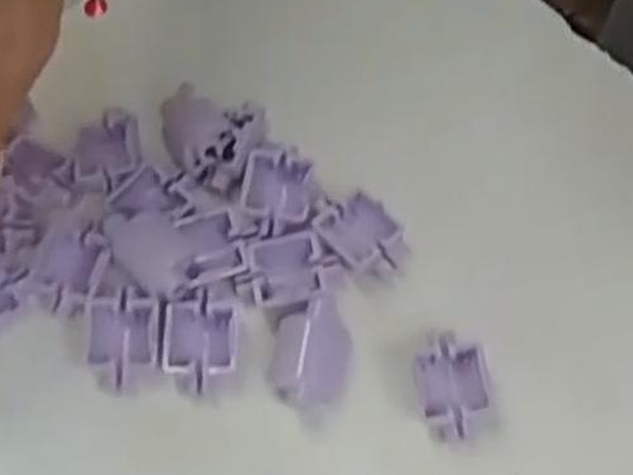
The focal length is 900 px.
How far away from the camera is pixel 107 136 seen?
275 mm

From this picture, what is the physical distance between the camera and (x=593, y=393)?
26.7cm

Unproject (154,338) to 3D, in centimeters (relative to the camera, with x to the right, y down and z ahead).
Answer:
(-4.4, 2.8, 24.8)

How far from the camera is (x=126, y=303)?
25.2cm

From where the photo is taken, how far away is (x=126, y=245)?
0.252 meters

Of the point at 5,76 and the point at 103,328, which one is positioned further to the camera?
the point at 103,328

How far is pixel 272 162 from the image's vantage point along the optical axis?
264mm

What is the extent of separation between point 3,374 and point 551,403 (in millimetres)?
159

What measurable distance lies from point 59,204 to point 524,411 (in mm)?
152

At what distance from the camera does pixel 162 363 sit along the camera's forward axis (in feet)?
0.805

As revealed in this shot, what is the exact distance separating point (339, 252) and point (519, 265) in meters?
0.060

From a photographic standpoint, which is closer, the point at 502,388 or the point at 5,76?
the point at 5,76

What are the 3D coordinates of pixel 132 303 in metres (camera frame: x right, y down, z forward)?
(-0.051, 0.018, 0.251)

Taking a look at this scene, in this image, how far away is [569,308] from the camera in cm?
27.2

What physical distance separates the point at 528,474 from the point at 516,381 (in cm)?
2.7

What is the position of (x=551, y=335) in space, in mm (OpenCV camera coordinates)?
(71, 30, 272)

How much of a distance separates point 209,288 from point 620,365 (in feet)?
0.407

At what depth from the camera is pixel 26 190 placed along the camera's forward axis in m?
0.264

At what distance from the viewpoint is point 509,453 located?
266 mm

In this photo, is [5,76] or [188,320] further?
[188,320]

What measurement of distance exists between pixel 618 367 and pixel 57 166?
0.583 ft
